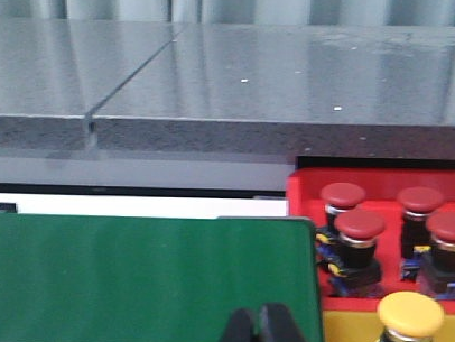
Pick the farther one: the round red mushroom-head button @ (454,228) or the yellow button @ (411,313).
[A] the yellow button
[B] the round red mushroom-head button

B

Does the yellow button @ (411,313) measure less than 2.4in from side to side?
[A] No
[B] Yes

B

